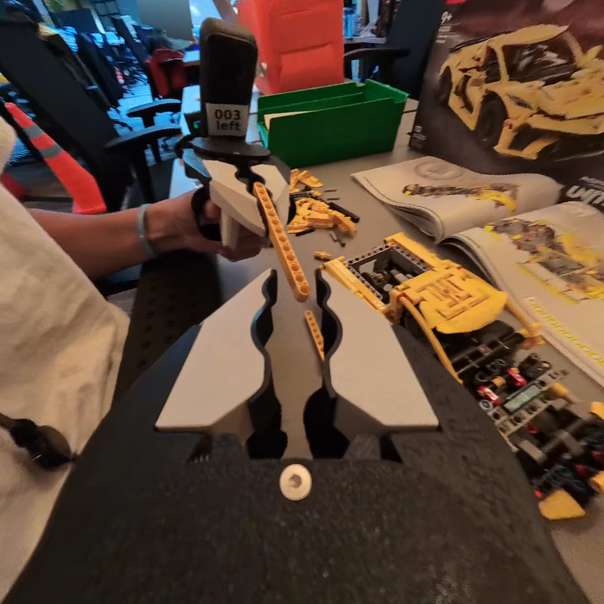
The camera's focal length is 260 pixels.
<question>The long yellow holed beam near 282,241 is how far from the camera? I need it in cm. Roughly is fine. Format: JSON</question>
<answer>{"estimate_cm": 17}</answer>
<question>Pixel 113,542 is how far from the camera? I need it in cm. Roughly is fine. Format: JSON</question>
<answer>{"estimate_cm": 4}</answer>
<question>The green bin near 329,132 is how far from the camera? I need it in cm. Roughly is fine. Format: JSON</question>
<answer>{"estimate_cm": 53}</answer>
<question>Pixel 35,141 is how far from the camera? I need it in cm. Roughly is fine. Format: JSON</question>
<answer>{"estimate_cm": 164}</answer>
<question>Pixel 82,254 is how far from the camera? I need it in cm. Roughly is fine. Format: JSON</question>
<answer>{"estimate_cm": 33}</answer>
<question>Pixel 385,403 is how far from the camera? I need it in cm. Roughly is fine. Format: JSON</question>
<answer>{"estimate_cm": 7}</answer>
